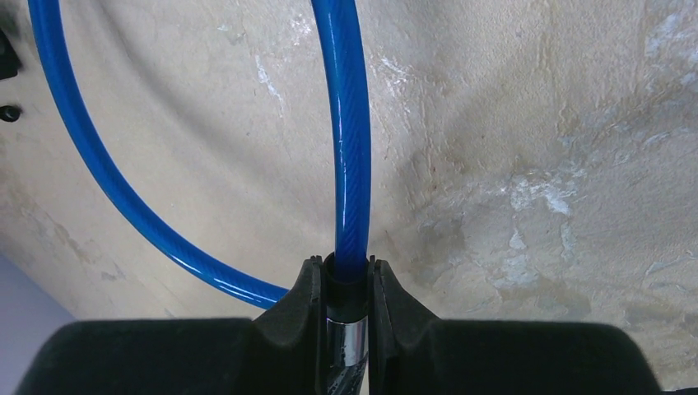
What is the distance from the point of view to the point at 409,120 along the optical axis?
149 mm

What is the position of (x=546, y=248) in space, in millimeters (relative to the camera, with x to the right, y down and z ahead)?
(83, 21, 153)

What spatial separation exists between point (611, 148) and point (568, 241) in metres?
0.043

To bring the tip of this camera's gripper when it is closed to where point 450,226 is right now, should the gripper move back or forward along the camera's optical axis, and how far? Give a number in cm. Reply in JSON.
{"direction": "forward", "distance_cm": 2.3}

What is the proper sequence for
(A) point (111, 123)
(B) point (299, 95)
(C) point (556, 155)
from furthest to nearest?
(A) point (111, 123) → (B) point (299, 95) → (C) point (556, 155)

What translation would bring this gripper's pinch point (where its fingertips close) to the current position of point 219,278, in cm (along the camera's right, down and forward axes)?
(-6.2, 0.1, 2.3)

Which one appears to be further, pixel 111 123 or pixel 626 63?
pixel 111 123

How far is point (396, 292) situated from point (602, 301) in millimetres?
105

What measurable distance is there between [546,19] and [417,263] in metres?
0.124

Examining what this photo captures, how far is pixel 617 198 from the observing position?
13.0 centimetres

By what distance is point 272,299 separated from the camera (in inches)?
6.49

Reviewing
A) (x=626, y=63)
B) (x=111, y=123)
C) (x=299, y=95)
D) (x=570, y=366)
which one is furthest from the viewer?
(x=111, y=123)

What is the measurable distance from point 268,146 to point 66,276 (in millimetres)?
492

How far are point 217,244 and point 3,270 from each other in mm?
592

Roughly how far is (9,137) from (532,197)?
1.443ft

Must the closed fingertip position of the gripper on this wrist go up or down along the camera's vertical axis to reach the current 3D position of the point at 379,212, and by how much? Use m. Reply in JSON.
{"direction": "up", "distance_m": 0.030}

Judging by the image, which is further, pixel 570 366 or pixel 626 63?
pixel 626 63

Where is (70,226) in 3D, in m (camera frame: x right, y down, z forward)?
(-0.311, 0.028, 0.385)

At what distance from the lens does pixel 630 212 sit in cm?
13.1

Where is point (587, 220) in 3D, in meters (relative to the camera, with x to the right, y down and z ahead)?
(0.091, 0.008, 0.139)

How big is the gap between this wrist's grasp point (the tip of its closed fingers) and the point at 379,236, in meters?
0.052

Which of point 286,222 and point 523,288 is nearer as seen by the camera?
point 523,288

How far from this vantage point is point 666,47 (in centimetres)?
10.2

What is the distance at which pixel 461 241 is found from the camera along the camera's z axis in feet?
0.561

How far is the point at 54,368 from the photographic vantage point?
0.031 metres

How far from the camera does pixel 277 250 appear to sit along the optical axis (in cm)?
24.0

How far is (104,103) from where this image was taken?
0.772ft
